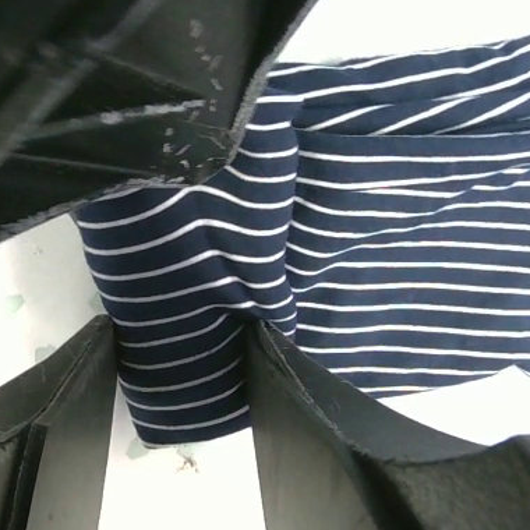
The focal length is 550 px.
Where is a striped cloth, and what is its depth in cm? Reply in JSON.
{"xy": [413, 211], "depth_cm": 14.5}
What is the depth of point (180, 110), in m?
0.068
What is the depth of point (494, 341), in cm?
16.7
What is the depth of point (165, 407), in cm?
14.8
